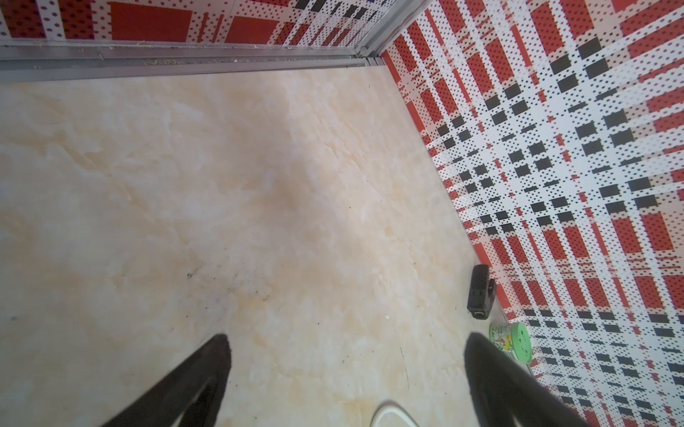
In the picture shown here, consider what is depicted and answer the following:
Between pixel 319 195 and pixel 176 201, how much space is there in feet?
0.470

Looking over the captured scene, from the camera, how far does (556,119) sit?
0.419 m

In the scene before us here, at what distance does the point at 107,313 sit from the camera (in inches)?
6.00

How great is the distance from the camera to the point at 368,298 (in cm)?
30.3

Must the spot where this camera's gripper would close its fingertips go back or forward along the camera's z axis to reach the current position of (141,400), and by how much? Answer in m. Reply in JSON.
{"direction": "back", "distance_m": 0.032}

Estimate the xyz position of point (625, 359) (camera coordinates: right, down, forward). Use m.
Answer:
(0.594, 0.298, 0.513)

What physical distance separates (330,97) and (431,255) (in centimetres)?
29.8

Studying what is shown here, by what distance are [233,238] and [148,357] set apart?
93 mm

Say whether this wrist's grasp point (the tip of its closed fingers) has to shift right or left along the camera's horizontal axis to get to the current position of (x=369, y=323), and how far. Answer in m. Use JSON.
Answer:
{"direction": "right", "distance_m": 0.028}

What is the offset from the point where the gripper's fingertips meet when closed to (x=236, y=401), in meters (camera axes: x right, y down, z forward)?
(-0.085, 0.086, 0.091)

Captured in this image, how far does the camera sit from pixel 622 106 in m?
0.366

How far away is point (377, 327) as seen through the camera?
11.73 inches

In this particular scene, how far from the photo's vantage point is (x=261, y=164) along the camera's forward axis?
25.3 centimetres

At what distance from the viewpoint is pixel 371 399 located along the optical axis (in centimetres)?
26.5

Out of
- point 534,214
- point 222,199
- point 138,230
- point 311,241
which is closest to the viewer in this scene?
point 138,230

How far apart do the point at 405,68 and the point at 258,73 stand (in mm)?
362

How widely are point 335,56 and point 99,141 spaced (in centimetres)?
40.4

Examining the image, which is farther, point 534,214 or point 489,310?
point 534,214

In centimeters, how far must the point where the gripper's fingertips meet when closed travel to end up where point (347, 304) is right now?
19.1

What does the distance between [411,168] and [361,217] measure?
18.3cm

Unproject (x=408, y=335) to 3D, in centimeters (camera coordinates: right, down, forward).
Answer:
(8.4, 16.0, 33.2)

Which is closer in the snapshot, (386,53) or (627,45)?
(627,45)

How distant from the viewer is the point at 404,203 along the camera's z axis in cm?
41.4

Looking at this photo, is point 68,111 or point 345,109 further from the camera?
point 345,109

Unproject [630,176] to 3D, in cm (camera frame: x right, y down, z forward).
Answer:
(46.5, -5.3, 39.5)

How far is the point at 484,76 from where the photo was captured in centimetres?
45.1

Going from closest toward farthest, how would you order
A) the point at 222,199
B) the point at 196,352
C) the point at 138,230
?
1. the point at 196,352
2. the point at 138,230
3. the point at 222,199
